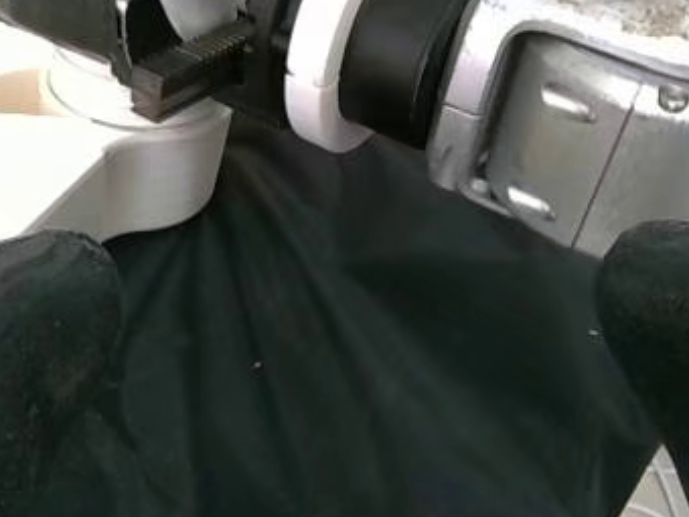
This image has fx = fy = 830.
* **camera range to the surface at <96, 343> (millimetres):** 84
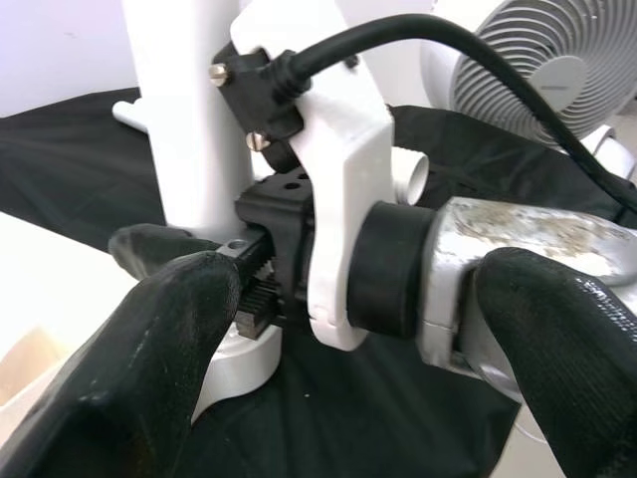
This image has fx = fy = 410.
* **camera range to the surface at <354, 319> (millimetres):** 120
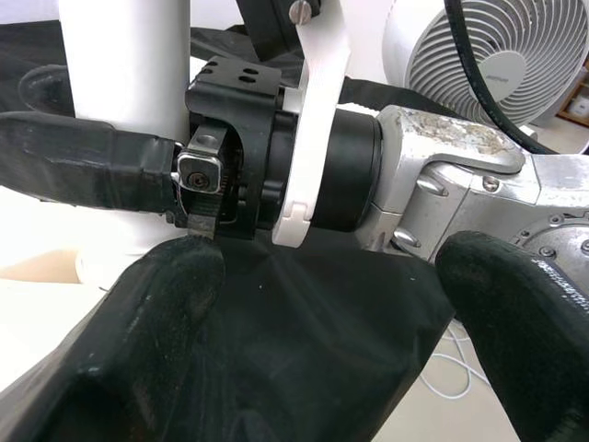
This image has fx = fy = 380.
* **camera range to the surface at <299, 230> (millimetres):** 116
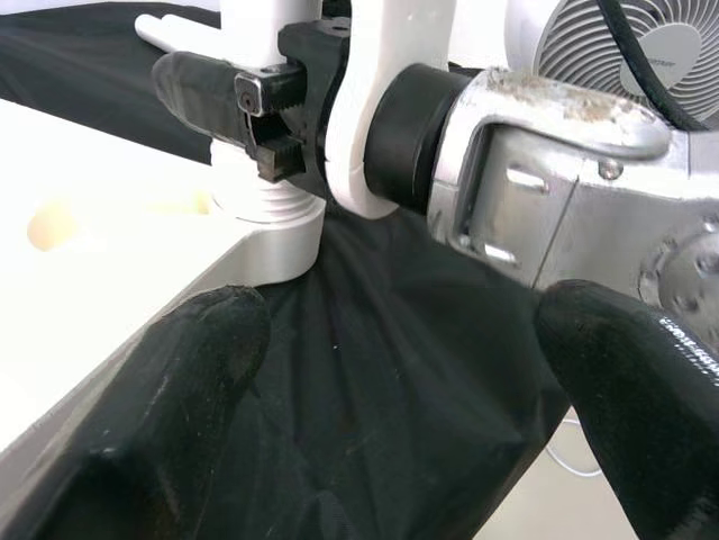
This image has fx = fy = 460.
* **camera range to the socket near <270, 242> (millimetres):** 201
